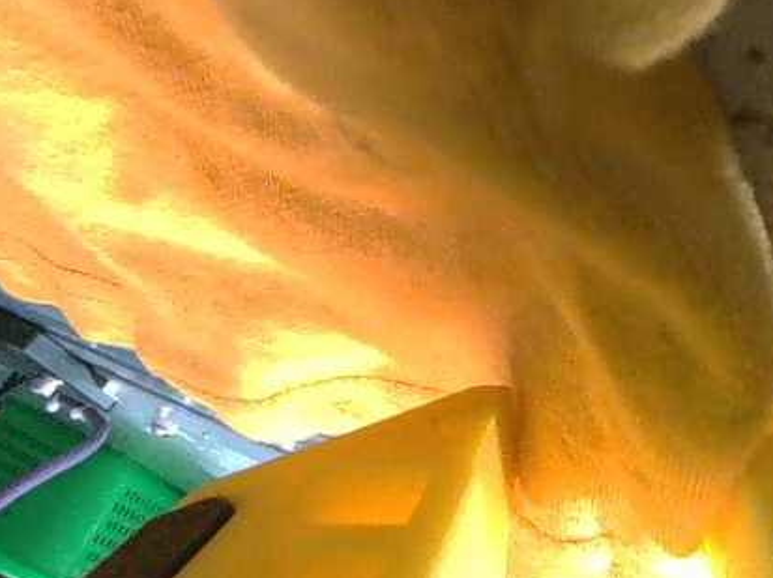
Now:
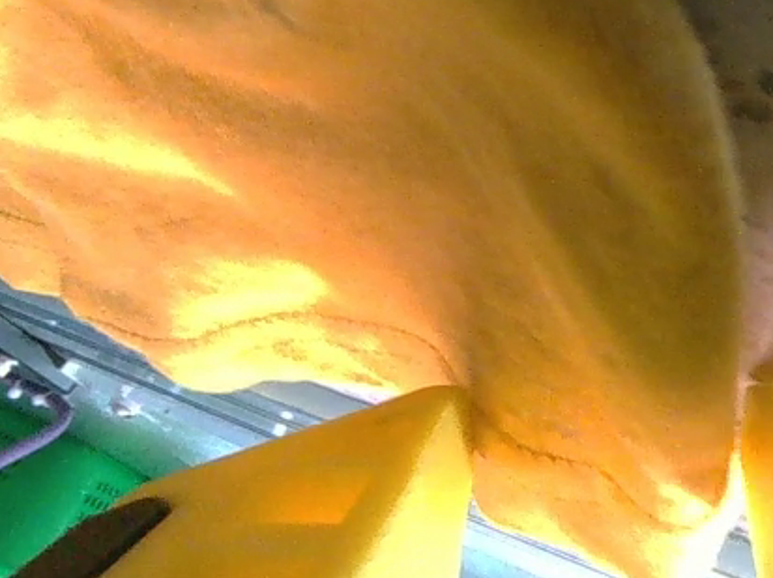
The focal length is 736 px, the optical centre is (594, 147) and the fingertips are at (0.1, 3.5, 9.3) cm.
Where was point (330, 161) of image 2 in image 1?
[405, 261]
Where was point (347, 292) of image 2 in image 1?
[408, 363]
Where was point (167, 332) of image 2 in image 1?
[237, 392]
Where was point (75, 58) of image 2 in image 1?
[173, 164]
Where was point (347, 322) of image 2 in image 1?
[405, 386]
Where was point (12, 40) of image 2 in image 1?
[118, 145]
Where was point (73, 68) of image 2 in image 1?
[170, 171]
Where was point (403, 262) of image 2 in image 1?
[466, 348]
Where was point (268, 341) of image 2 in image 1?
[329, 400]
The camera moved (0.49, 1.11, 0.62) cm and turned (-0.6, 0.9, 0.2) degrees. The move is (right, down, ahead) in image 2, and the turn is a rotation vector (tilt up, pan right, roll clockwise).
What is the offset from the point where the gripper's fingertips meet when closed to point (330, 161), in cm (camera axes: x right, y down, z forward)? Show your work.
Match in image 1: (405, 261)
Lens distortion: small
Without the rotation = (405, 261) rotated by (0.6, -0.9, -0.2) degrees = (393, 254)
Disparity in y = 254 - 161 = 93 px
Pixels from centre = 254 - 147 = 107 px
Depth = (focal length * move down - pixels from centre * move ahead) / disparity = (736 * 1.11 - 107 * 0.62) / 93 = (816.96 - 66.34) / 93 = 750.62 / 93 = 8.1 cm
Right of the camera = (x - centre x) * depth / focal length = (330 - 594) * 8.1 / 736 = -2.9 cm
Down from the camera = (y - centre y) * depth / focal length = (161 - 147) * 8.1 / 736 = 0.2 cm
From the fingertips = (right, down, depth) - fingertips = (-2.9, 0.2, 8.1) - (0.1, 3.5, 9.3) = (-3.0, -3.3, -1.2) cm
Between the fingers? no
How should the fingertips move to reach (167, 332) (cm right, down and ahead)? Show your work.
Match in image 1: (237, 392)
Lens distortion: small
Without the rotation = (237, 392) rotated by (0.6, -0.9, -0.2) degrees = (225, 387)
Disparity in x = 225 - 167 = 58 px
Pixels from centre = 225 - 594 = -369 px
Depth = (focal length * move right - pixels from centre * move ahead) / disparity = (736 * 0.49 - (-369) * 0.62) / 58 = (360.64 - (-228.78)) / 58 = 589.42 / 58 = 10.2 cm
Right of the camera = (x - centre x) * depth / focal length = (167 - 594) * 10.2 / 736 = -5.9 cm
Down from the camera = (y - centre y) * depth / focal length = (332 - 147) * 10.2 / 736 = 2.6 cm
From the fingertips = (right, down, depth) - fingertips = (-5.9, 2.6, 10.2) - (0.1, 3.5, 9.3) = (-6.0, -0.9, 0.9) cm
Between the fingers? no
